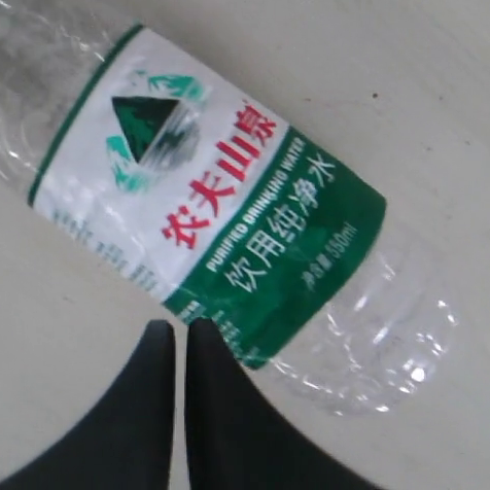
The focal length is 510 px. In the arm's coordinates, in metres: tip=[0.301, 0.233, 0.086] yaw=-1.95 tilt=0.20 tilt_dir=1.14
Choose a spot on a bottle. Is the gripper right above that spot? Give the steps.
Bottle: pixel (216, 201)
Where the gripper would land: (206, 280)
Gap right in the picture ≈ 0.002 m
Gap up in the picture ≈ 0.027 m
Picture right, in the arm's axes = (cos(yaw), sin(yaw)) = (cos(-1.95), sin(-1.95)) = (-0.370, -0.929)
Picture up, in the arm's axes = (-sin(yaw), cos(yaw)) = (0.929, -0.370)
Move = gap right * picture right + gap up * picture up = 0.002 * (-0.370, -0.929) + 0.027 * (0.929, -0.370) = (0.024, -0.012) m
Target = tip + move = (0.301, 0.233) + (0.024, -0.012) = (0.325, 0.221) m
Length of the move = sqrt(0.024^2 + (-0.012)^2) = 0.027 m
Lined up (within 0.02 m)? 0.027 >= 0.02, so no
